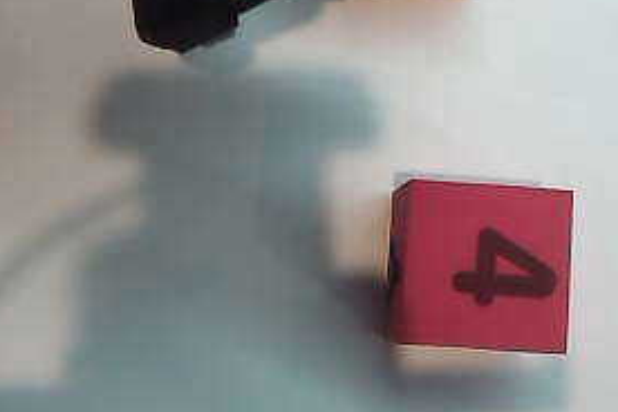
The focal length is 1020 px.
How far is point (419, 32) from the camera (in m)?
0.361
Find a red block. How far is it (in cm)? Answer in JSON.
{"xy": [480, 251], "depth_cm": 30.5}
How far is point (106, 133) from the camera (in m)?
0.338
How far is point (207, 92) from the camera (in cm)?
34.5
